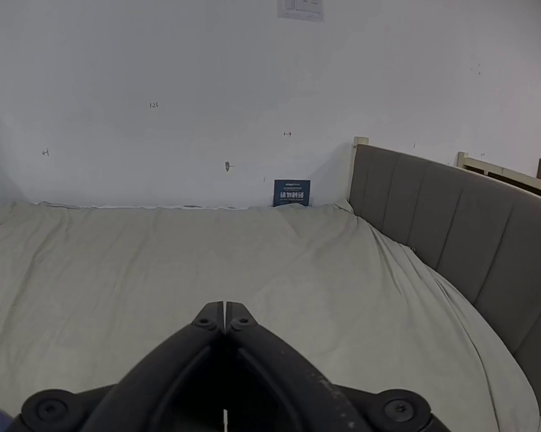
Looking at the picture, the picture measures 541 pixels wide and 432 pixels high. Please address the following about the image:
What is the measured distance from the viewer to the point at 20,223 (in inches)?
26.09

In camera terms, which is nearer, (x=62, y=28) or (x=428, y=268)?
(x=428, y=268)

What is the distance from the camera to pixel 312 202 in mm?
1236

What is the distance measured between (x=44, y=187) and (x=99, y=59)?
2.427ft

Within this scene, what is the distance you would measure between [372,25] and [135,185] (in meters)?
1.429

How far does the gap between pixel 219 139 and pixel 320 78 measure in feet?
1.804

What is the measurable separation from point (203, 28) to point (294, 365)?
3.947 ft

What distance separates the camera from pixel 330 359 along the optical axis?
0.389 metres

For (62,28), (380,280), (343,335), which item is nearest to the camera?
(343,335)

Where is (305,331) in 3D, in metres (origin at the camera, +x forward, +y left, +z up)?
(0.448, -0.072, -0.218)

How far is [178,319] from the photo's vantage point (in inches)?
17.46

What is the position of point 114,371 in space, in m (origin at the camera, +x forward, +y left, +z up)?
(0.303, 0.237, -0.261)

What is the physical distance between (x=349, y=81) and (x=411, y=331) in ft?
3.510

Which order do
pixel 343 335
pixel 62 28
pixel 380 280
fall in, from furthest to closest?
pixel 62 28, pixel 380 280, pixel 343 335

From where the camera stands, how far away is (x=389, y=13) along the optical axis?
0.950 meters

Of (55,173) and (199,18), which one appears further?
(55,173)

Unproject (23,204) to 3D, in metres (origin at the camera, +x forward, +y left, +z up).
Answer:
(0.839, 1.219, 0.028)

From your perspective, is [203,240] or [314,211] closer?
[203,240]

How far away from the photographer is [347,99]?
1.089m

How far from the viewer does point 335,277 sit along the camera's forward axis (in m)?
0.606

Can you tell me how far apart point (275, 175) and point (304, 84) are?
0.442m

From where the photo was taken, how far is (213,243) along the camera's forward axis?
2.465 feet

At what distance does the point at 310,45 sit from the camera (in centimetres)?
97.0
